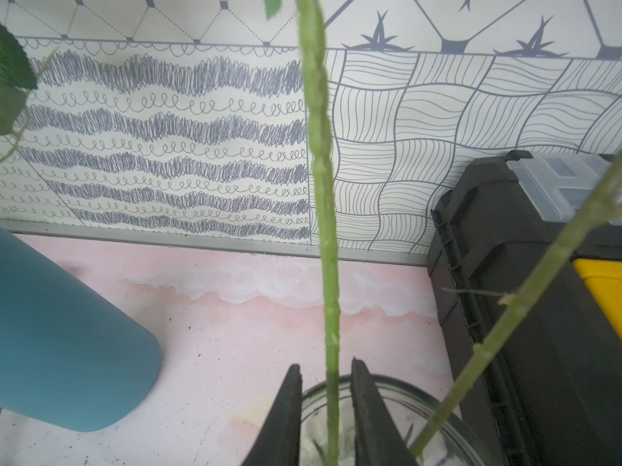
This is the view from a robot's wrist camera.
**Question:** With respect to the TCP, which is closer, the blue vase @ [53, 356] or the black toolbox @ [563, 403]?
**Answer:** Looks like the black toolbox.

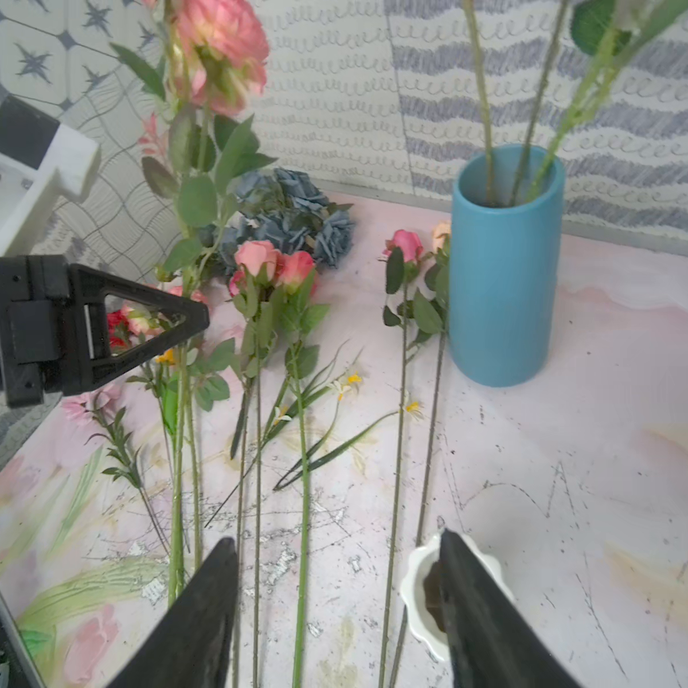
**Question:** With respect to the TCP, which is closer, the pink rosebud @ [255, 256] or the small white vase @ [412, 591]?
**Answer:** Looks like the small white vase.

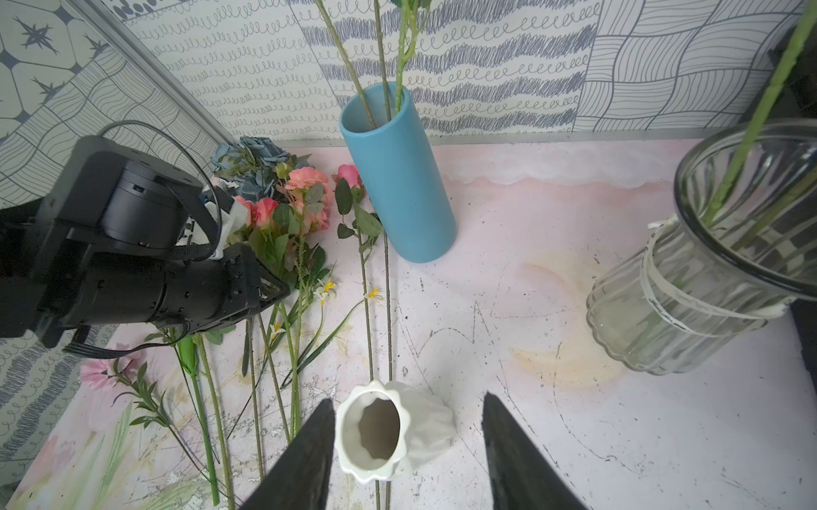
**Question:** With respect to the TCP, which is closer, the blue vase @ [392, 156] or the small white vase @ [381, 434]?
**Answer:** Looks like the small white vase.

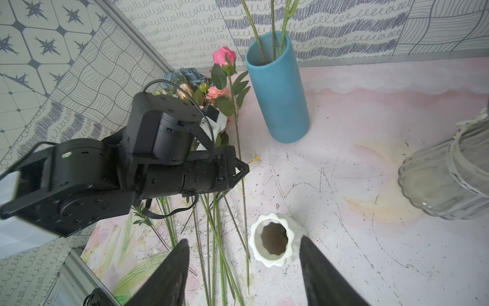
**Question:** With respect to the TCP, which is closer, the blue vase @ [275, 78] or the small white vase @ [275, 249]?
**Answer:** Looks like the small white vase.

